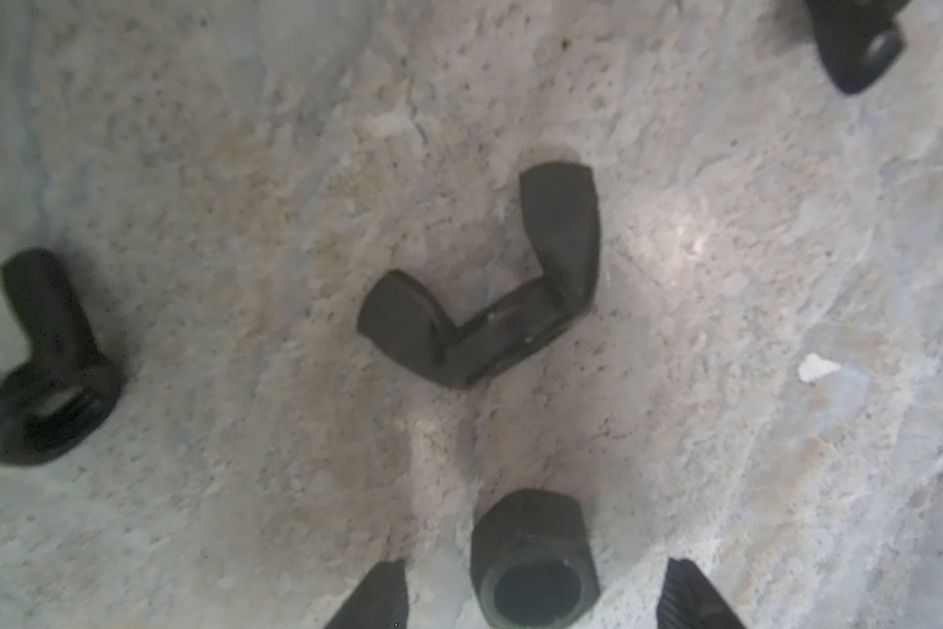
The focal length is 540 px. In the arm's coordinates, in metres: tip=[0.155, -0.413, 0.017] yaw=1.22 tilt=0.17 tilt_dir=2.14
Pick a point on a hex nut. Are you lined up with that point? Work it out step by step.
Hex nut: at (531, 557)
Where the gripper would land: (540, 576)
Error right in the picture ≈ -0.001 m
Error up in the picture ≈ 0.007 m
Picture right, in the arm's axes = (cos(yaw), sin(yaw)) = (cos(1.22), sin(1.22)) = (0.344, 0.939)
Picture up, in the arm's axes = (-sin(yaw), cos(yaw)) = (-0.939, 0.344)
Move = error right × picture right + error up × picture up = -0.001 × (0.344, 0.939) + 0.007 × (-0.939, 0.344) = (-0.007, 0.001) m
New position = tip + move = (0.155, -0.413) + (-0.007, 0.001) = (0.148, -0.412) m
Length of the move = √((-0.007)² + 0.001²) = 0.007 m
Lined up (within 0.02 m)? 0.007 < 0.02, so yes
